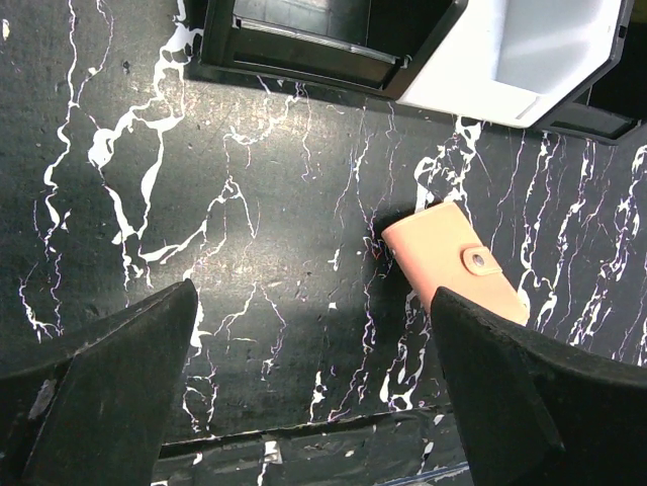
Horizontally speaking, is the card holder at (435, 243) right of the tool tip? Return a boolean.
True

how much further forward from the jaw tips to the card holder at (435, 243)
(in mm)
101 millimetres

